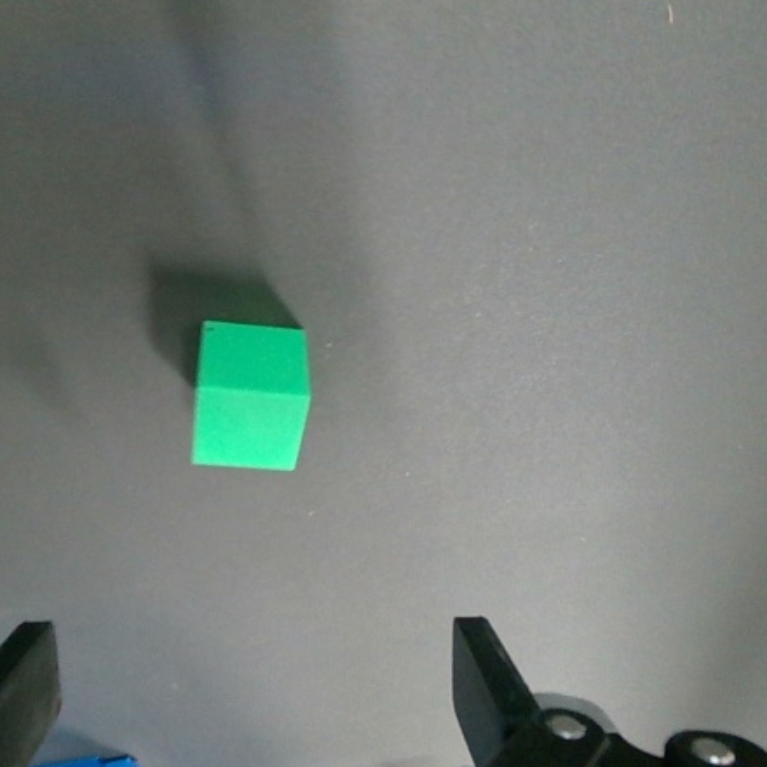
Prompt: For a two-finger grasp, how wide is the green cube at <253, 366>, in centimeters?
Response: 3.5 cm

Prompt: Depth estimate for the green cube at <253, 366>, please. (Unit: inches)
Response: 8.5 in

